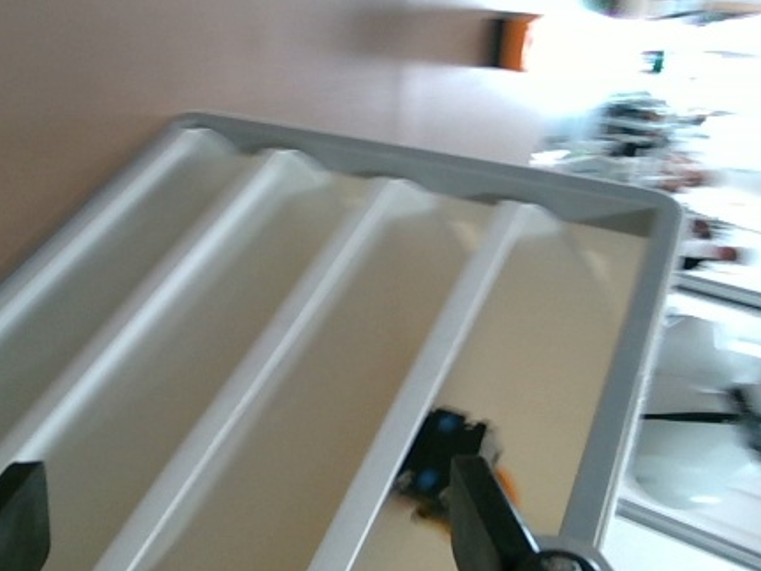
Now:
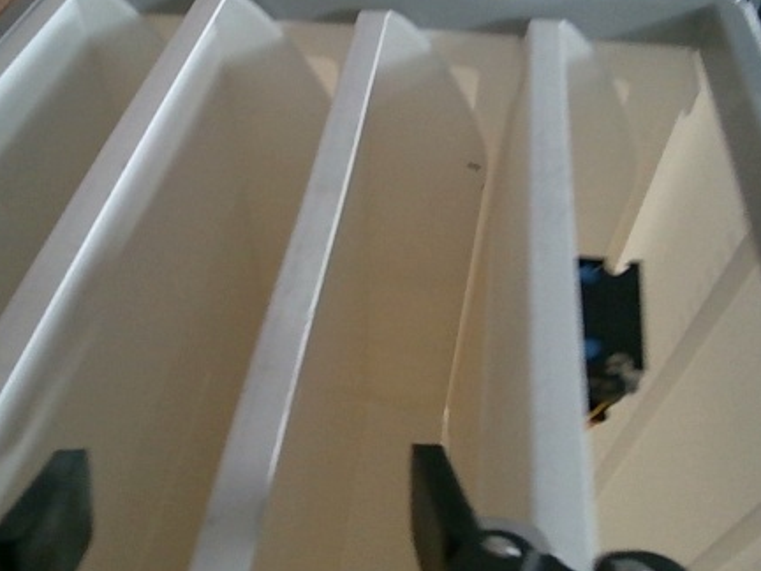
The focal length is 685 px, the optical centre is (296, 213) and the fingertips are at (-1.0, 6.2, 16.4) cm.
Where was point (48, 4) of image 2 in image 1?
[161, 147]
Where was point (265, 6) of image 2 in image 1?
[320, 159]
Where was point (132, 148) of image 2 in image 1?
[178, 269]
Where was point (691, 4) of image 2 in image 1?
[641, 204]
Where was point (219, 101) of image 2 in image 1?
[276, 227]
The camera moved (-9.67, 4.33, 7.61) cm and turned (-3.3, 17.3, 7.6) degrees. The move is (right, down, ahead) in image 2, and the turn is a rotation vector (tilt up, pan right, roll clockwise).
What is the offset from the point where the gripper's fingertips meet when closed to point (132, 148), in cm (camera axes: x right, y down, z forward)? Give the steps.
Same point in image 1: (178, 269)
Lens distortion: small
Without the rotation = (178, 269) rotated by (3.3, -17.3, -7.6) degrees = (-45, 264)
Shift in x = -45 - 132 = -177 px
Pixels from centre = -45 - 296 = -341 px
Depth = (focal length × move right - pixels from centre × move ahead) / shift = (685 × (-9.67) - (-341) × 7.61) / (-177) = (-6623.95 - (-2595.01)) / (-177) = -4028.94 / (-177) = 22.8 cm
Right of the camera = (x - centre x) × depth / focal length = (132 - 296) × 22.8 / 685 = -5.5 cm
Down from the camera = (y - centre y) × depth / focal length = (148 - 213) × 22.8 / 685 = -2.2 cm
Offset = (right, down, depth) - fingertips = (-5.5, -2.2, 22.8) - (-1.0, 6.2, 16.4) = (-4.5, -8.4, 6.4) cm
Is that point where the fingertips would close? no
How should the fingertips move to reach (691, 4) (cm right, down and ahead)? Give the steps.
Same point in image 1: (641, 204)
Lens distortion: small
Without the rotation = (641, 204) rotated by (3.3, -17.3, -7.6) degrees = (405, 138)
Shift in x = 405 - 691 = -286 px
Pixels from centre = 405 - 296 = 109 px
Depth = (focal length × move right - pixels from centre × move ahead) / shift = (685 × (-9.67) - 109 × 7.61) / (-286) = (-6623.95 - 829.49) / (-286) = -7453.44 / (-286) = 26.1 cm
Right of the camera ≈ 15.3 cm
Down from the camera ≈ -8.0 cm
Offset = (right, down, depth) - fingertips = (15.3, -8.0, 26.1) - (-1.0, 6.2, 16.4) = (16.3, -14.2, 9.7) cm
Is that point where the fingertips would close? no
